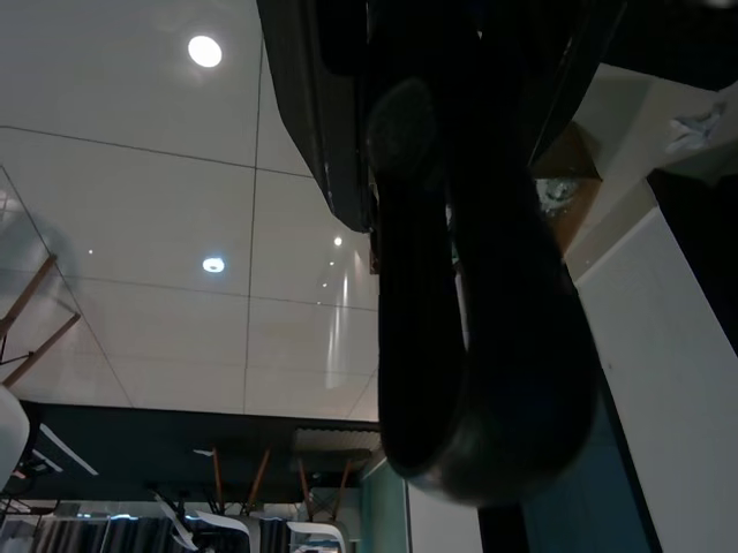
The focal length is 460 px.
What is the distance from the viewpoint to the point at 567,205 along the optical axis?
1018 mm

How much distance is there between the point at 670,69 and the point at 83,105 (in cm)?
114.6

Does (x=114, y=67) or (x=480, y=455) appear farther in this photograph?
(x=114, y=67)

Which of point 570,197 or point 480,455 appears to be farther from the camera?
point 570,197

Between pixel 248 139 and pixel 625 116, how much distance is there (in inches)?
31.47

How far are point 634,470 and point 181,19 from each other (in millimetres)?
1329

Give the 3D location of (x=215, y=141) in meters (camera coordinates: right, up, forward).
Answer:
(-0.333, 0.302, 0.976)

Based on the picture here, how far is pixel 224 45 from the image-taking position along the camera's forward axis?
2.720ft

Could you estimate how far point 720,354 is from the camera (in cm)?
90.3

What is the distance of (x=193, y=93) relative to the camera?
2.924ft

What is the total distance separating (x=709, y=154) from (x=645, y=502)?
2.658 feet

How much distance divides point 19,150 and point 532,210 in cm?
122.8

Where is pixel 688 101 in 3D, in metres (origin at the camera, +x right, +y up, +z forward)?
(0.653, 0.372, 0.942)

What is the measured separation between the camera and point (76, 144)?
96.7cm

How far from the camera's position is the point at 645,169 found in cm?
109.1

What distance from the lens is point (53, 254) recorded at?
1256mm

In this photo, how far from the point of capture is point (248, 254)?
4.236 feet

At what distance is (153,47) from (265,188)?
362 millimetres

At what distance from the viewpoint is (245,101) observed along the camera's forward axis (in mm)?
910

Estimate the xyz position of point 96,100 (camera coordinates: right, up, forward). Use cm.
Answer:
(-54.0, 35.7, 89.4)
